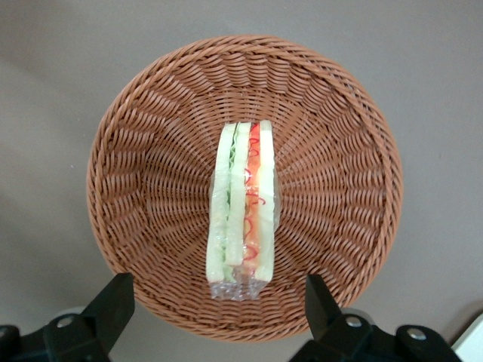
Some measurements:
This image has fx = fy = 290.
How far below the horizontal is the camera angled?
80 degrees.
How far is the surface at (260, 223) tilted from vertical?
49 degrees.
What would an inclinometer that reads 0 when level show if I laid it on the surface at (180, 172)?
3 degrees.
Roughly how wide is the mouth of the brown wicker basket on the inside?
0.27 meters.
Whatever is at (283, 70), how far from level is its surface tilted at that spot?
62 degrees.
